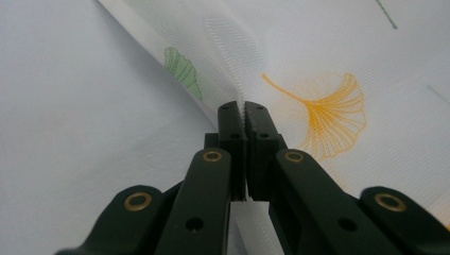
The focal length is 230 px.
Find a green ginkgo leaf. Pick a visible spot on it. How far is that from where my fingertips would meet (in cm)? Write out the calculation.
Where the fingertips would meet: at (235, 117), depth ≈ 10.8 cm
Green ginkgo leaf: at (178, 65), depth ≈ 11.8 cm
Forward = object depth − fingertip depth = 11.8 − 10.8 = 1.0 cm
Right of the fingertips ≈ -2.8 cm
Down from the fingertips ≈ -2.7 cm
Straight-line distance = √(forward² + right² + down²) = √(1.0² + (-2.8)² + (-2.7)²) = 4.0 cm
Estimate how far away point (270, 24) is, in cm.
15.1
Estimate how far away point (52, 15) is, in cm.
13.9
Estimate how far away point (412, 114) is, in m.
0.133
